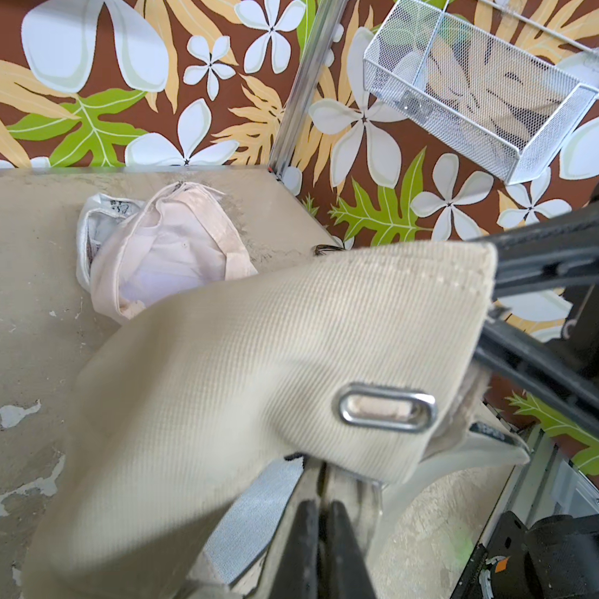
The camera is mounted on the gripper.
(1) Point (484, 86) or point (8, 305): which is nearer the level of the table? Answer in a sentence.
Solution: Point (8, 305) is lower.
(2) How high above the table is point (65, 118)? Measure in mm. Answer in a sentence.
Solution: Its height is 51 millimetres.
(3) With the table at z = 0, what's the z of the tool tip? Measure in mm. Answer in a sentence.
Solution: The drop is 274 millimetres.
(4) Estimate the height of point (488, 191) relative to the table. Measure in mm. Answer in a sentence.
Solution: Its height is 225 millimetres.
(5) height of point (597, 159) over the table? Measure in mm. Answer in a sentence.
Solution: Its height is 337 millimetres.
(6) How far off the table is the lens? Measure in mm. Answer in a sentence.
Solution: It's 367 millimetres up.
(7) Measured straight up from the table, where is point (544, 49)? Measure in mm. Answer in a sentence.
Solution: Its height is 396 millimetres.
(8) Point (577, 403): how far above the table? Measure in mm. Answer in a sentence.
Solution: It's 320 millimetres up.
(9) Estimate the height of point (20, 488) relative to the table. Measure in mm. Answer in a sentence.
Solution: Its height is 0 millimetres.
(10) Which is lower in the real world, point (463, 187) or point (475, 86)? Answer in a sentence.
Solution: It's point (463, 187).
